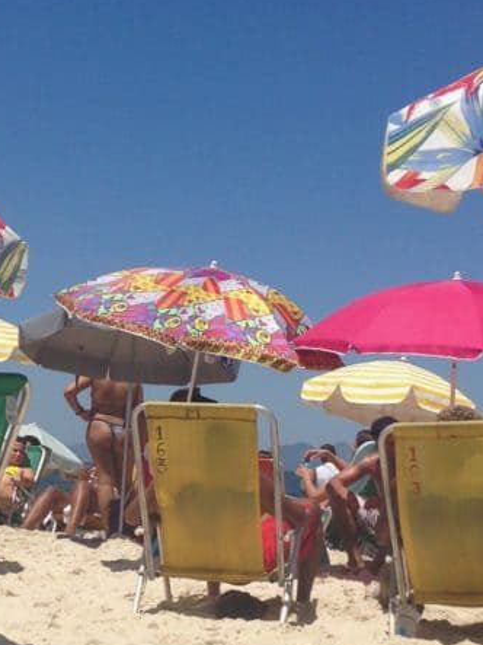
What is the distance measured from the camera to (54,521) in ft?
33.9

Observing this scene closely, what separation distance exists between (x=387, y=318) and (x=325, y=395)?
25.2ft

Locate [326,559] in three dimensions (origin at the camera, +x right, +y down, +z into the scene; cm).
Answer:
(60, 168, 806)

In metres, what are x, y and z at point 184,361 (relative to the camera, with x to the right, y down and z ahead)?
(-0.48, 0.33, 9.58)

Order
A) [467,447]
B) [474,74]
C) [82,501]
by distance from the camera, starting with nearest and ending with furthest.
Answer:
[474,74]
[467,447]
[82,501]

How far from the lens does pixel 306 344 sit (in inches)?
242

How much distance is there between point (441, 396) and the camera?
13531mm

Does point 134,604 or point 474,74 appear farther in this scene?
point 134,604

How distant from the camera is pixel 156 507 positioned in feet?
19.8

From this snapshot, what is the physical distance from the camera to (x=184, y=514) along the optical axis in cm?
536

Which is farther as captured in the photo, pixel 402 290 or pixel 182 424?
pixel 402 290

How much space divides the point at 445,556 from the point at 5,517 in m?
6.63

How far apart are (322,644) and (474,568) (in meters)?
0.78

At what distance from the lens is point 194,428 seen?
532 centimetres

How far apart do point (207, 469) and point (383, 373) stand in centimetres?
855

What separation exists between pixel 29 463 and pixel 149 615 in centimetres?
828

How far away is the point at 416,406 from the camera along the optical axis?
1344cm

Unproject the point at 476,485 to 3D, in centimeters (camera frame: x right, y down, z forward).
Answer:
(101, 71, 499)

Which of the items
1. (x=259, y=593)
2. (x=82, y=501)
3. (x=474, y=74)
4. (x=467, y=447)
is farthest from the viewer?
(x=82, y=501)

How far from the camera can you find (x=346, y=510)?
25.6 ft

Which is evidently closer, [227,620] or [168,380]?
[227,620]

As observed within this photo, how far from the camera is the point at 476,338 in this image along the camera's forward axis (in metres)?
5.95

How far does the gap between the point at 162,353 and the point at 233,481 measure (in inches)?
170
